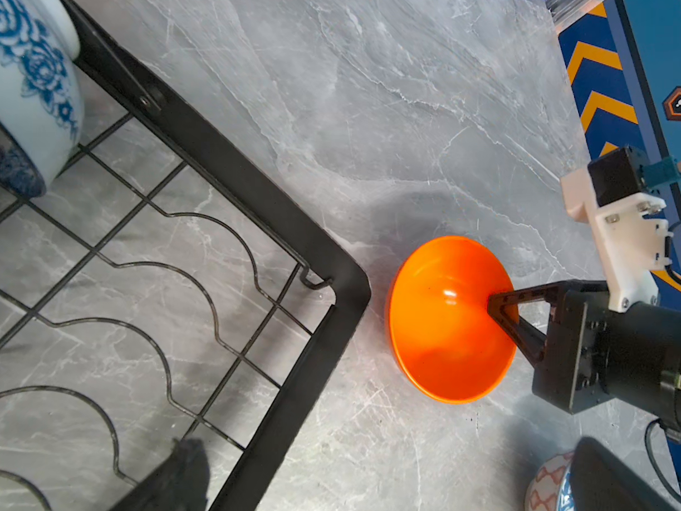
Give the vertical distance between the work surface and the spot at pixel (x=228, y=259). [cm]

0.0 cm

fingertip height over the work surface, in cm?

17.7 cm

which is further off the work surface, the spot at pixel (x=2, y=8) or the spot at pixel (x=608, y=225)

The spot at pixel (x=608, y=225)

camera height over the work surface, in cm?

26.4 cm

